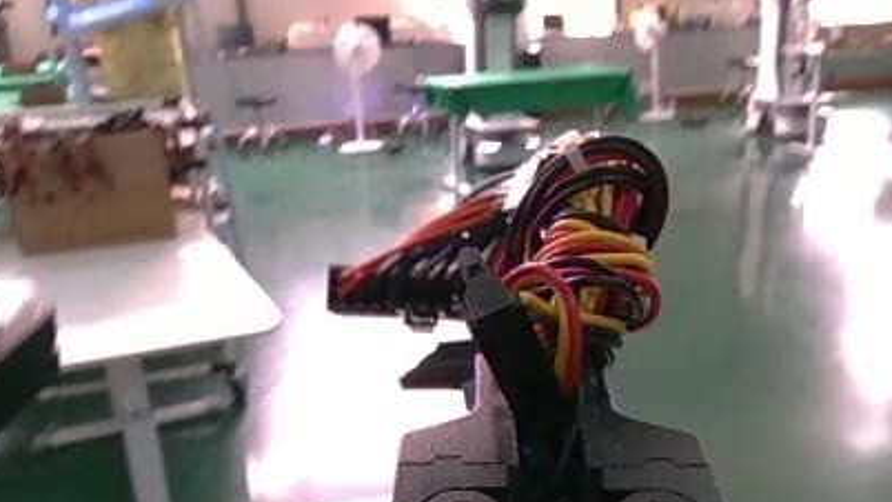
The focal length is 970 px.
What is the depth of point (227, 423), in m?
2.85
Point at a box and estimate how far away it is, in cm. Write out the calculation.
Location: (83, 185)
Edges: (6, 197), (169, 180)
Size in the image = sqrt((169 - 6)^2 + (197 - 180)^2) = 164 px
Real size ≈ 38.7 cm
Distance = focal length * real size / size in the image = 970 * 38.7 / 164 = 228.9 cm
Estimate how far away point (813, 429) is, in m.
2.68
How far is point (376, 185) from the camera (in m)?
5.36
